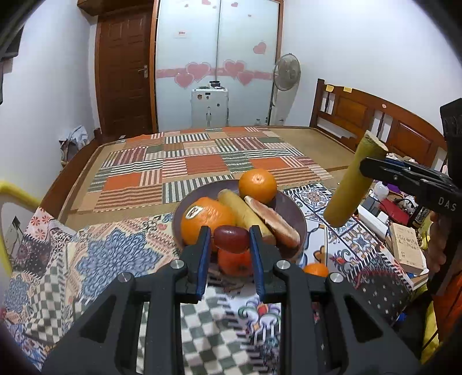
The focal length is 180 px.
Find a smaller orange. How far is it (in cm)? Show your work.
Pixel: (257, 186)
Edges: (239, 180), (277, 190)
Apparent size = √((277 - 239)² + (190 - 180)²) = 39 px
Real size ≈ 6.5 cm
Depth = focal length × real size / apparent size = 180 × 6.5 / 39 = 30.0 cm
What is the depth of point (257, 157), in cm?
90.0
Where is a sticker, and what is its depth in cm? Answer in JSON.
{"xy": [194, 212], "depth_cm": 19.8}
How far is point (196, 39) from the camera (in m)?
1.431
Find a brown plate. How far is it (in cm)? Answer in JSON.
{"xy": [292, 202], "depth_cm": 28.6}
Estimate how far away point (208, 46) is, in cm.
152.1
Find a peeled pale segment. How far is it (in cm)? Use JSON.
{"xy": [274, 222], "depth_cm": 22.0}
